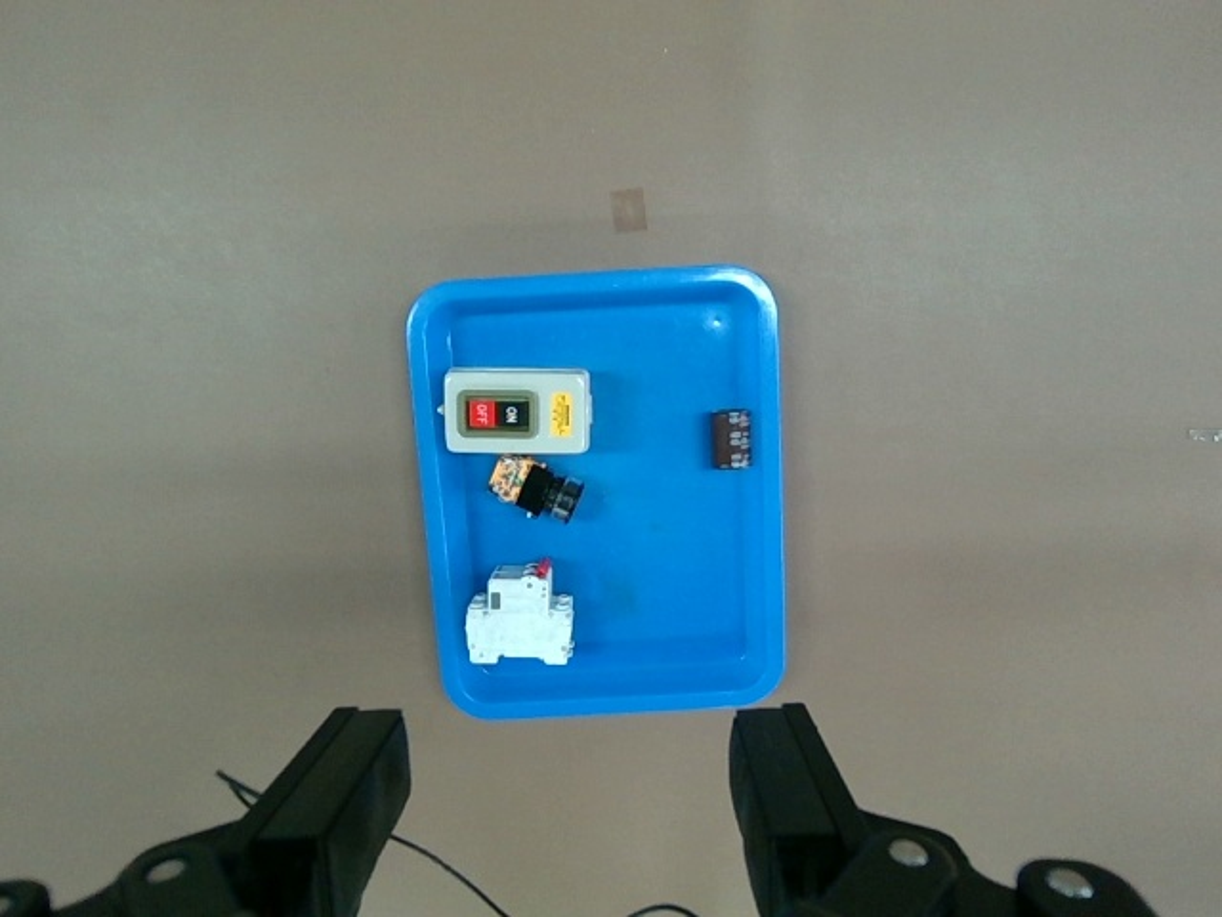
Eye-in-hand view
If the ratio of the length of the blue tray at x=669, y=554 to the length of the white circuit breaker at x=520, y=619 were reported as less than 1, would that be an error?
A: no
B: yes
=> B
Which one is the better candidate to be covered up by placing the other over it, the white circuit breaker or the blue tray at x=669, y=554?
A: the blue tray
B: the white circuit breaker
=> B
